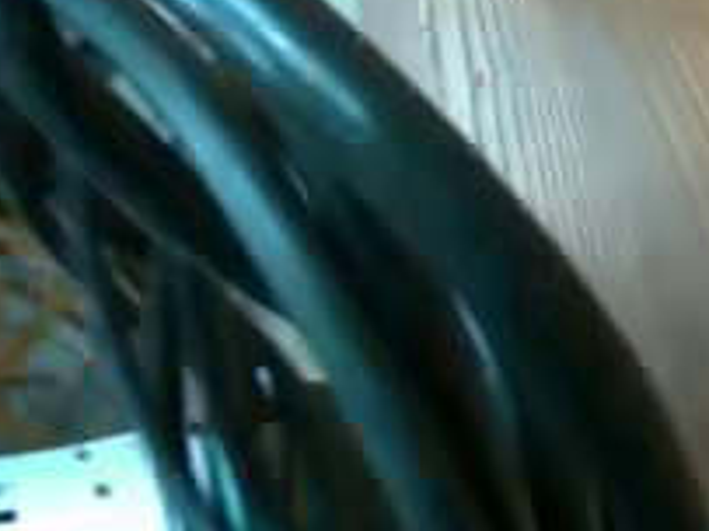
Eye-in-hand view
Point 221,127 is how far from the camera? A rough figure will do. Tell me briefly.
Point 221,127 sits about 8 cm away.
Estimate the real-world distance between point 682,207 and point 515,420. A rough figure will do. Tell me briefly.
Roughly 49 cm.
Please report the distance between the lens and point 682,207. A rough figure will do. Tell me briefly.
It's roughly 54 cm from the lens.
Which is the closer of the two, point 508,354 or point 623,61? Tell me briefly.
Point 508,354 is the nearer one.
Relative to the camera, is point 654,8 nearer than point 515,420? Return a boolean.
False
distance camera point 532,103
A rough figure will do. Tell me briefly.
Somewhere near 66 cm.
